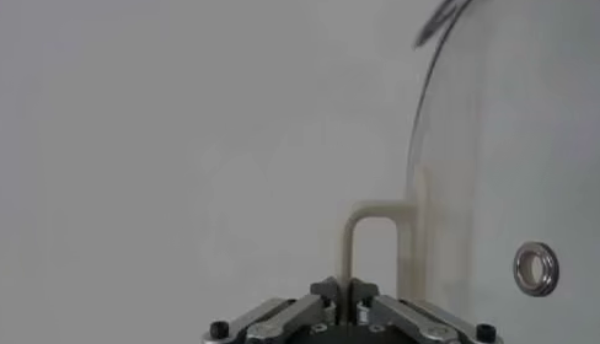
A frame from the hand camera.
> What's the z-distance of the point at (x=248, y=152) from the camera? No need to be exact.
53 centimeters.
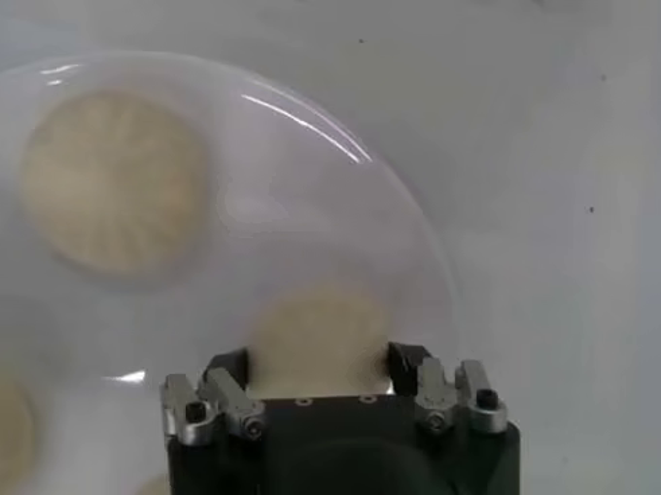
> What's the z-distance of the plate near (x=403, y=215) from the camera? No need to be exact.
25 centimeters.
